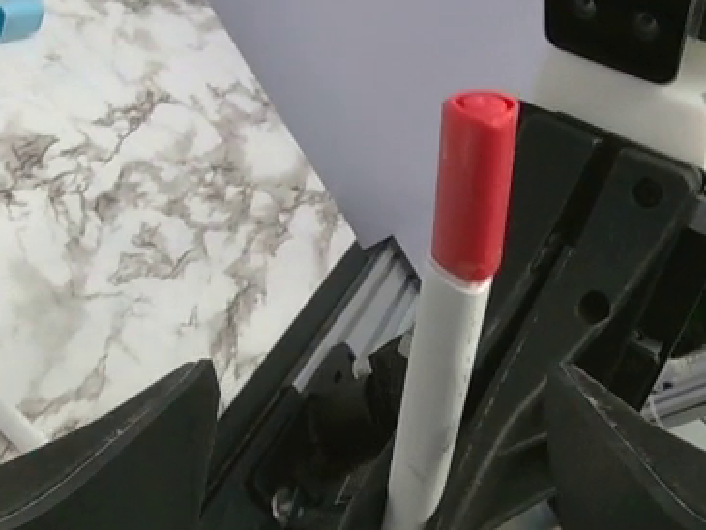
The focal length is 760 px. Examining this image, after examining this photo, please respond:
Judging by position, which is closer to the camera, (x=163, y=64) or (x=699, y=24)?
(x=699, y=24)

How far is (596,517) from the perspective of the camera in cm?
10.1

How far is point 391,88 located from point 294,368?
1.070 ft

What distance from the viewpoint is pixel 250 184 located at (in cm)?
66.9

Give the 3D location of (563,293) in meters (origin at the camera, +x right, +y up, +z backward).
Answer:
(0.054, -0.007, -0.191)

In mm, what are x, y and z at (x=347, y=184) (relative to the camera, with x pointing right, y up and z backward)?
(-5, 87, -836)

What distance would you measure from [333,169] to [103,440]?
73.9 centimetres

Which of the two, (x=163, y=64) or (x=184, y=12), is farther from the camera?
(x=184, y=12)

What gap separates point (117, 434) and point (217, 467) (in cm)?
41.0

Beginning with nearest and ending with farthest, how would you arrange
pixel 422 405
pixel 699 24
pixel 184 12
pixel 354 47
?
pixel 422 405 < pixel 699 24 < pixel 184 12 < pixel 354 47

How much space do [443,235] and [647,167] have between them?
9.1cm

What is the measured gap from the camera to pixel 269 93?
0.812 meters

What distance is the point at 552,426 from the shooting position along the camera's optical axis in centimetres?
13.3

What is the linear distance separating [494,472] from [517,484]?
18 millimetres

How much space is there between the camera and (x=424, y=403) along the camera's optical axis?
0.148m

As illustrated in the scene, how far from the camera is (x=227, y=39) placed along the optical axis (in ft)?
2.445

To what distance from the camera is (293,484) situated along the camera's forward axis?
21.03 inches

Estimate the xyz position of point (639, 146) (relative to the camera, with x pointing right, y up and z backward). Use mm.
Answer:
(81, 34, -210)

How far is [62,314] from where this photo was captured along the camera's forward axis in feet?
1.459

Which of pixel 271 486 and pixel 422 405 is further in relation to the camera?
pixel 271 486

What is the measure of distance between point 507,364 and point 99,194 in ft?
1.278

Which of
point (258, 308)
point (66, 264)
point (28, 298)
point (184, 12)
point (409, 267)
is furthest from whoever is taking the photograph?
point (409, 267)

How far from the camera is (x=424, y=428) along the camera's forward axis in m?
0.153
